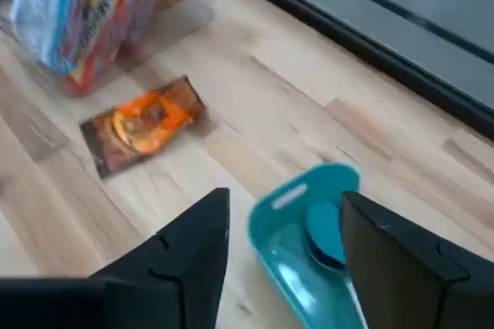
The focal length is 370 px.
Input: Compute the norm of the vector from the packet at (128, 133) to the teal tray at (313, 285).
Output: 9.0 inches
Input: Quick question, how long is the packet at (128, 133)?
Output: 4.7 inches
